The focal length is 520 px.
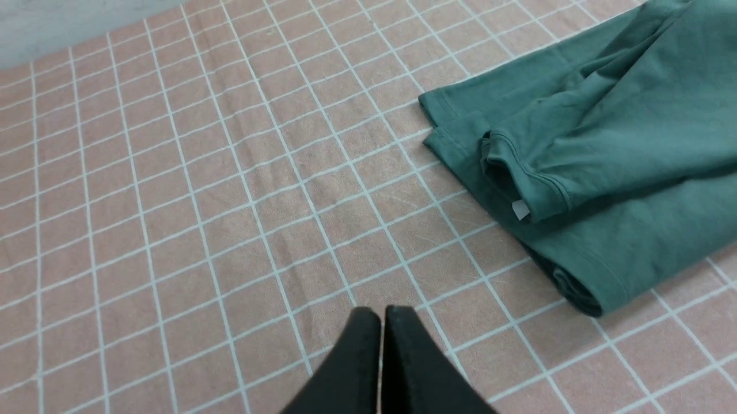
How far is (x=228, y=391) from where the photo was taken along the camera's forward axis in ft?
1.19

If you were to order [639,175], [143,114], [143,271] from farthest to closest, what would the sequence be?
1. [143,114]
2. [143,271]
3. [639,175]

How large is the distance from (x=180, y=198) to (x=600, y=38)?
1.379ft

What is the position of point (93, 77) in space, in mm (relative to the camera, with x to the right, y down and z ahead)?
(-318, -157, 600)

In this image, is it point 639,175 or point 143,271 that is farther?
point 143,271

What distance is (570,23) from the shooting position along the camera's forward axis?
1.715 feet

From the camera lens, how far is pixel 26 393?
38.6 centimetres

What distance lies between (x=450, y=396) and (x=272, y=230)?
1.216ft

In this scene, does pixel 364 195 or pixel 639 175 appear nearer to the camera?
pixel 639 175

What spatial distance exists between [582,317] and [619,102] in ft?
0.58

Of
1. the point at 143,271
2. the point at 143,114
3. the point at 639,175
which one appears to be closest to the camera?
the point at 639,175

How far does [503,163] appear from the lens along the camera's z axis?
0.40 m

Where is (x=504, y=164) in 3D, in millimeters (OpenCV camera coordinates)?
(102, -38, 397)

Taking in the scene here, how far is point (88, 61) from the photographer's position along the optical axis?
617 millimetres

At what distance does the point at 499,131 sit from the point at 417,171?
0.08m

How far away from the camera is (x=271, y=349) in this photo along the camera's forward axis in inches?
14.83

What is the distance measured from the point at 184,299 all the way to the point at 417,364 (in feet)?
1.19

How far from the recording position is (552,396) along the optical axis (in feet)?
1.08

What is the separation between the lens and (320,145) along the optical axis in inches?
19.01

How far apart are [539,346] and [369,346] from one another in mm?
284

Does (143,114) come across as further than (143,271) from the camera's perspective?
Yes

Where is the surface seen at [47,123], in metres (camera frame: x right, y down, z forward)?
(-0.349, -0.097, 0.564)

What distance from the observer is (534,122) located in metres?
0.42
